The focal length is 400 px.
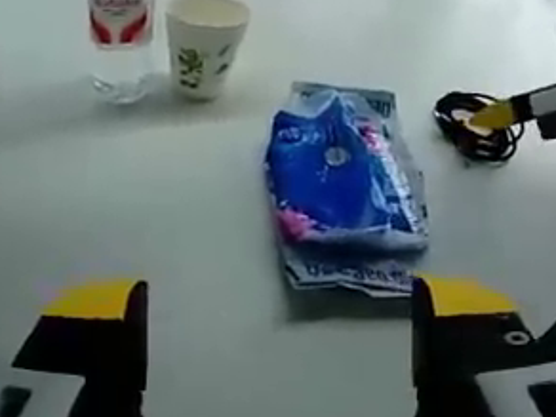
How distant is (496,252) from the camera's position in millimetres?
310

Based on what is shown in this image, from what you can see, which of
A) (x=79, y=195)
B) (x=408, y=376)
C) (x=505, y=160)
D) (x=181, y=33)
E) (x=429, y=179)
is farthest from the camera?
(x=505, y=160)

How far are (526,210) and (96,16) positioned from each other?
423mm

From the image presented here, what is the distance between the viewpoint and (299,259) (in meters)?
0.254

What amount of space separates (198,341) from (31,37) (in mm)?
367

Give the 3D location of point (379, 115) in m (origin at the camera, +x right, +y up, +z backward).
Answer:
(0.098, 0.087, -0.368)

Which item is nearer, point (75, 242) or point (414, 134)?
point (75, 242)

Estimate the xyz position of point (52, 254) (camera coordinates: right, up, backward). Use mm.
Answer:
(-146, -38, -235)

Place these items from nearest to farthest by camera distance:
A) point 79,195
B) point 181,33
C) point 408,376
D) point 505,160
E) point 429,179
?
point 408,376, point 79,195, point 181,33, point 429,179, point 505,160

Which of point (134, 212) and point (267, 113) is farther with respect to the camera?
point (267, 113)

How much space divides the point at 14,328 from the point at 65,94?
0.217 metres

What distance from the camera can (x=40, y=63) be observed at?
33.5 cm

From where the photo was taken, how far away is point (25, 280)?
0.219 metres

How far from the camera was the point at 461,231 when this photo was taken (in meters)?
0.317

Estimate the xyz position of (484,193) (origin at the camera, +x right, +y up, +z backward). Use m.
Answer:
(0.197, 0.006, -0.351)

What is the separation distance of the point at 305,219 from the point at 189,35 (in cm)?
17.0

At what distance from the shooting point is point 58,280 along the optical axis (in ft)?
0.743

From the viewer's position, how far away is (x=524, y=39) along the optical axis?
65.2 centimetres

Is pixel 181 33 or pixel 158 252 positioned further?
pixel 181 33

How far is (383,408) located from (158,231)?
7.29 inches

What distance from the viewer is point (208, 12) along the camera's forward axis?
0.322m

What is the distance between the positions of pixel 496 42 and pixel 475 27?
0.051m

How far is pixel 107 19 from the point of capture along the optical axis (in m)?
0.255
